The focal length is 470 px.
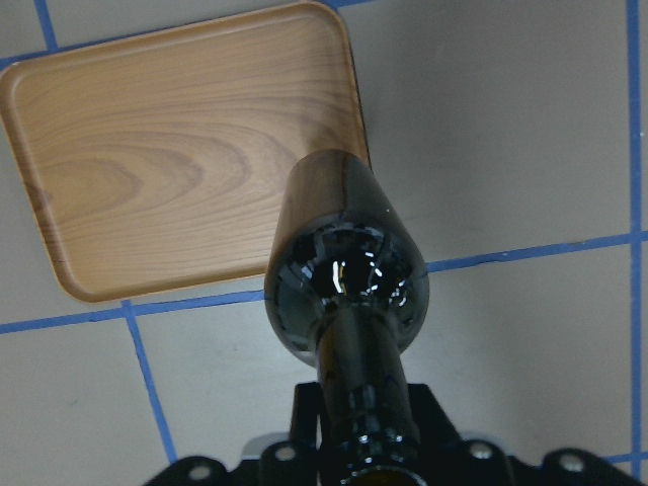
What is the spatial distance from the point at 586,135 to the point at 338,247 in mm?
326

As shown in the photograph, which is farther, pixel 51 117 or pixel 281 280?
pixel 51 117

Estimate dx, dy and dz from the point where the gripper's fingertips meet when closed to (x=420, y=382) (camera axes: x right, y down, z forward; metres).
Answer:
(0.081, 0.083, 0.313)

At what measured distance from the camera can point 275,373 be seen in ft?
1.559

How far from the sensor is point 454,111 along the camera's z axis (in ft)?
1.333

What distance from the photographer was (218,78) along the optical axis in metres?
0.402

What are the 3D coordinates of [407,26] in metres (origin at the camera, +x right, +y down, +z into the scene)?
(0.066, -0.180, 0.390)

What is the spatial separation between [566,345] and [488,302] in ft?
0.300

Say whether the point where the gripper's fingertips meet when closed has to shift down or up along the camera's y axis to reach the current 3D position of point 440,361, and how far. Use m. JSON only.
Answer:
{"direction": "down", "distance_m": 0.061}

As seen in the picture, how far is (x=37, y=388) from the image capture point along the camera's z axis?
0.488m

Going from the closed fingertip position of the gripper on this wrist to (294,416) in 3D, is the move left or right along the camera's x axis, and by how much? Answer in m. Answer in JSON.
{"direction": "left", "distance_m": 0.022}

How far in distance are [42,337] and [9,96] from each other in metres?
0.234

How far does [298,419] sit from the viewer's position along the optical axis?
0.133m

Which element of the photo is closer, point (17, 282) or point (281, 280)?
point (281, 280)

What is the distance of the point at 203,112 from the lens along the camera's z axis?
411 mm

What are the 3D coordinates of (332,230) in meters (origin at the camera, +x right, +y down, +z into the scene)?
(0.002, -0.005, 0.192)

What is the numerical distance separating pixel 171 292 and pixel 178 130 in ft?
0.507

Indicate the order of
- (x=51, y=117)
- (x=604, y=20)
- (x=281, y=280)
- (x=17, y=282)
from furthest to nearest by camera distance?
(x=17, y=282), (x=51, y=117), (x=604, y=20), (x=281, y=280)

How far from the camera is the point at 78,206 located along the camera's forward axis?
1.426 feet

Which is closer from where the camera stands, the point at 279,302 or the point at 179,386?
the point at 279,302

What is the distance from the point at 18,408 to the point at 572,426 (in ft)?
1.905

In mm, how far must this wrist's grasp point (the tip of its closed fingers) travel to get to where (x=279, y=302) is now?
57

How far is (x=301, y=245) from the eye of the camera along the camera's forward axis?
0.635 feet

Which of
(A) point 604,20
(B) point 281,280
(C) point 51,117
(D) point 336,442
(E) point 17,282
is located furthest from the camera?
(E) point 17,282

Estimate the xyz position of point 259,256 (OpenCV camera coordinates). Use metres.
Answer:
(-0.065, 0.014, 0.443)

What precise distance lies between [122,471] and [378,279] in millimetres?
472

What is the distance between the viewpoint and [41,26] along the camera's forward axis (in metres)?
0.398
